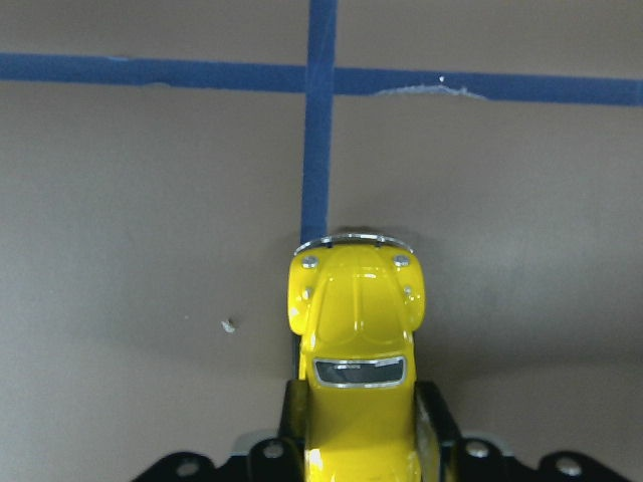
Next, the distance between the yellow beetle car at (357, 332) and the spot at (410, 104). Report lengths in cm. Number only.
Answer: 8.7
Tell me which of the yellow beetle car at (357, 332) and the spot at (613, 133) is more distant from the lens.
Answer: spot at (613, 133)
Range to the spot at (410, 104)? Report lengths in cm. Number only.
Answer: 17.3
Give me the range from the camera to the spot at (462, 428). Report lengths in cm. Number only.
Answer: 18.7
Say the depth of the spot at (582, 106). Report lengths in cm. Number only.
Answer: 17.3
